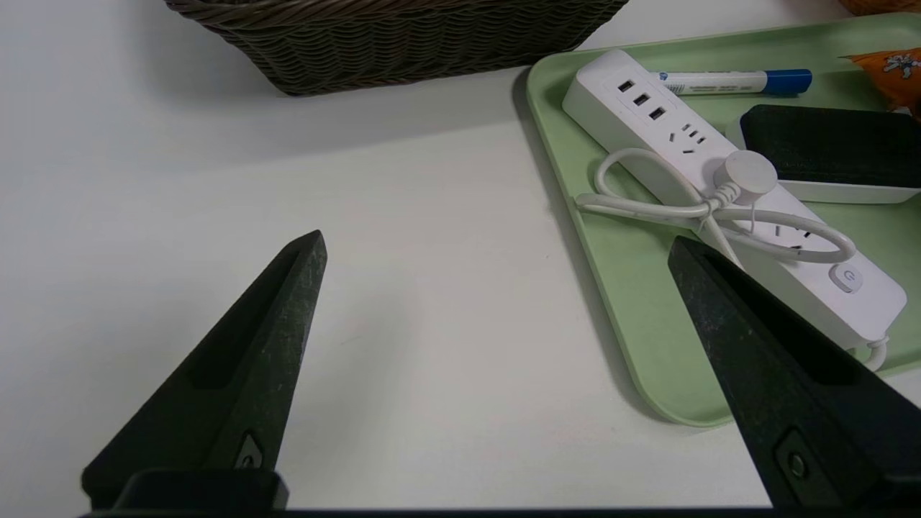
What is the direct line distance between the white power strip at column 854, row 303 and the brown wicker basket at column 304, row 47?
341 millimeters
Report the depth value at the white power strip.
256 millimeters
